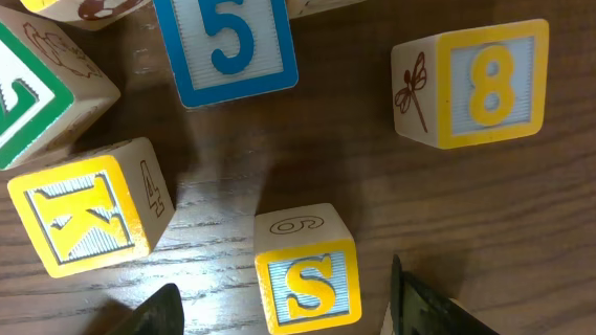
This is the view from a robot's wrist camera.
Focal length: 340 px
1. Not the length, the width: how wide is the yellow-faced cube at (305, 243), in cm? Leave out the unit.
3.0
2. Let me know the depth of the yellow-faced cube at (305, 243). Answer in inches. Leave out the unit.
3.9
